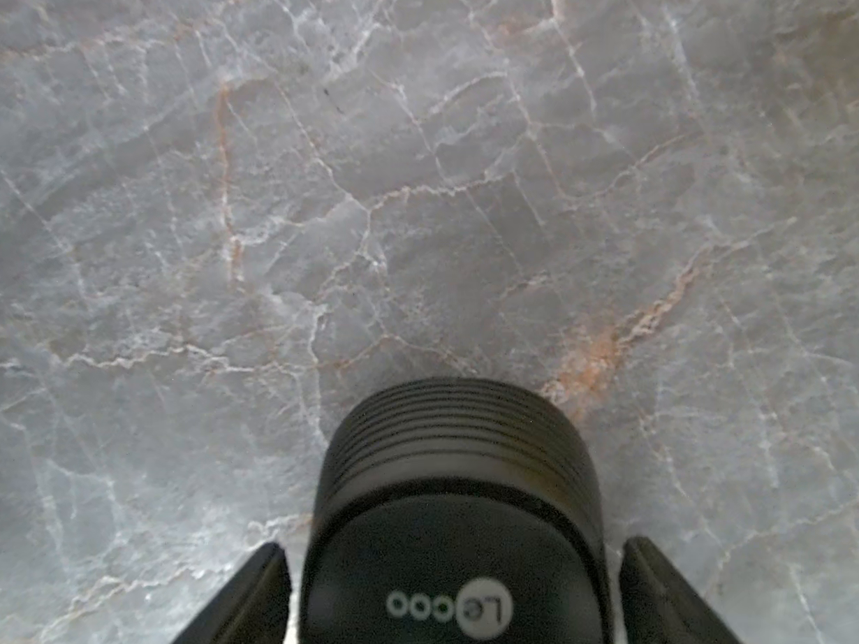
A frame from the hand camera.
<question>Is the black mouse located at x=454, y=589 within a radius of 35 mm around the gripper fingertips? Return a boolean.</question>
<answer>true</answer>
